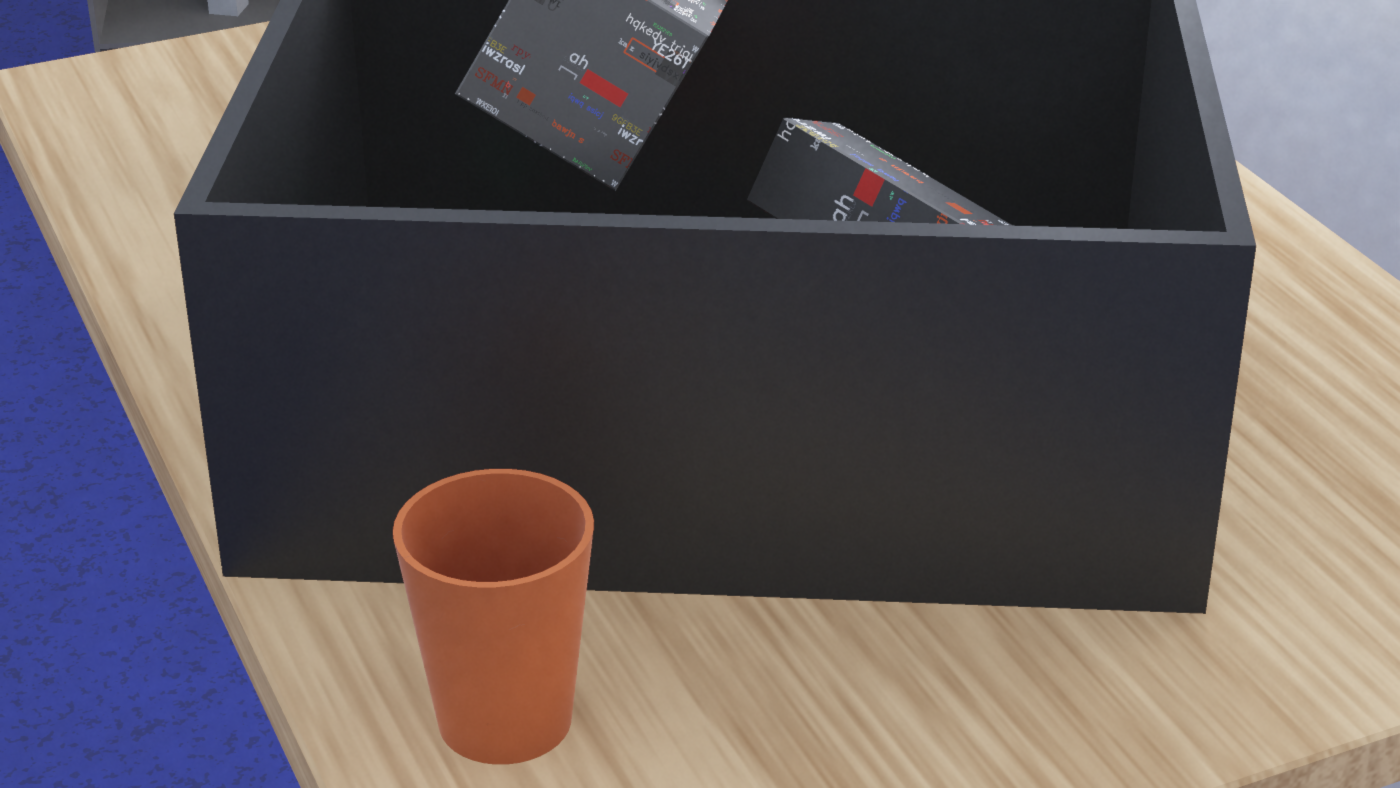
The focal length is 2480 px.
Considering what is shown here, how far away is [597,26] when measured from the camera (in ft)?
3.250

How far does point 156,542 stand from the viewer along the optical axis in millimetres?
2474

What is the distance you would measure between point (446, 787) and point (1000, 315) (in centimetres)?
27.0

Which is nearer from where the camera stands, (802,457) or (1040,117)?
(802,457)

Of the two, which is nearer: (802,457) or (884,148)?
(802,457)

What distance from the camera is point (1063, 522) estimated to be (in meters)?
0.976

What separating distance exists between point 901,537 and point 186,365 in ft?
1.206

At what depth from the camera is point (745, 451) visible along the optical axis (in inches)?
38.10

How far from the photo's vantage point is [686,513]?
986mm

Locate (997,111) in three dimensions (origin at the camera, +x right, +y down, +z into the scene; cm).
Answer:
(14.4, -13.7, 120.1)

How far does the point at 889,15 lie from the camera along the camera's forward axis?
46.36 inches

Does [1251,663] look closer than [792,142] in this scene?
Yes

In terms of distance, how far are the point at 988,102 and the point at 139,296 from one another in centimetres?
42.3

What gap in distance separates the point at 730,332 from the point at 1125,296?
5.82 inches

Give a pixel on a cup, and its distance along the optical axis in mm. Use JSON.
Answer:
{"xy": [501, 628], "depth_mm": 876}

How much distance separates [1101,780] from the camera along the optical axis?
0.914 metres

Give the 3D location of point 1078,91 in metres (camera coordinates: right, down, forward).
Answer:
(0.182, -0.145, 1.193)

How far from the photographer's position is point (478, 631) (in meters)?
0.877
